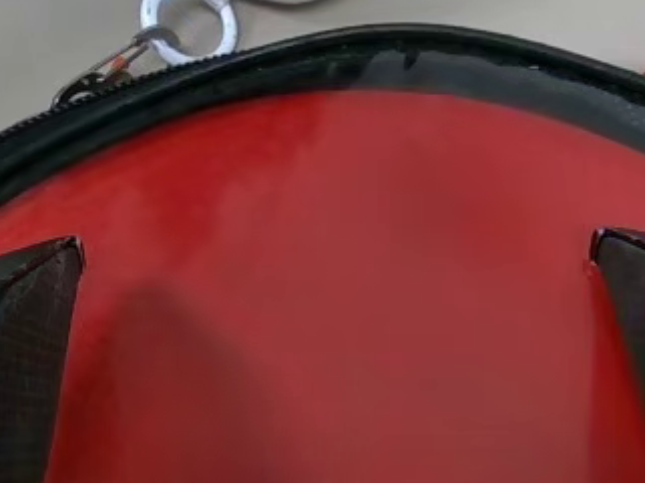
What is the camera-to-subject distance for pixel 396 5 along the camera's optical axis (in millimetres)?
171

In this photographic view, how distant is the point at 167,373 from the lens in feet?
0.330

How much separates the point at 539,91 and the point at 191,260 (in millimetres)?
66

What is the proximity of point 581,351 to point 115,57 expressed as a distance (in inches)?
4.24

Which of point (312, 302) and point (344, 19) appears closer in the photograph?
point (312, 302)

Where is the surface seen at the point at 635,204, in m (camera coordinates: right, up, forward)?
(0.046, 0.006, 0.120)

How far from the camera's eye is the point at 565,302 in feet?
0.360

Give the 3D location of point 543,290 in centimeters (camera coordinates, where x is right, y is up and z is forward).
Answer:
(3.0, -0.7, 11.1)

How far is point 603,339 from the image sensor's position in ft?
0.349

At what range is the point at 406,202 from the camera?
11.8 centimetres

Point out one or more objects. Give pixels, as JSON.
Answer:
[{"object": "ring", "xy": [189, 13]}]

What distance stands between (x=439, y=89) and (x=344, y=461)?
0.068 meters

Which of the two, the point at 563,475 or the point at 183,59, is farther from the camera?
the point at 183,59

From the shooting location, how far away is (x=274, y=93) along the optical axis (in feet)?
0.435

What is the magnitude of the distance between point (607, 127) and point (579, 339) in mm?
41

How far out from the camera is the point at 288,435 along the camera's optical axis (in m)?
0.094

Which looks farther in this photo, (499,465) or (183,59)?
(183,59)

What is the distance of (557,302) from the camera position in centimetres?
11.0
